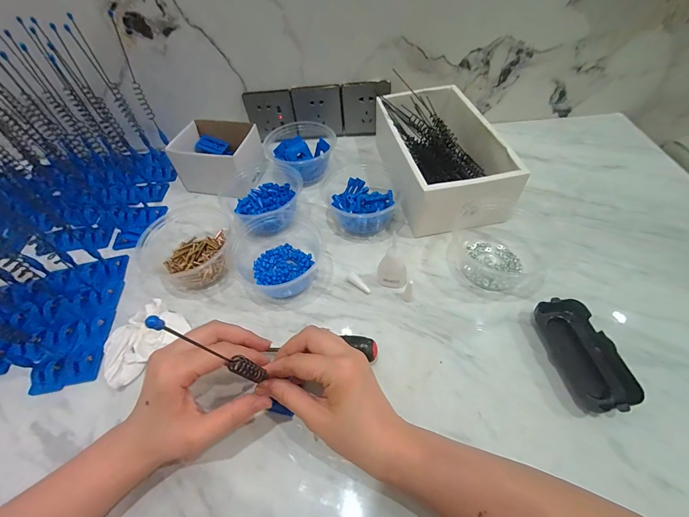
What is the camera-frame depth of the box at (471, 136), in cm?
47.3
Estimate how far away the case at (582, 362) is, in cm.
32.2
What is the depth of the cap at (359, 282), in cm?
39.9
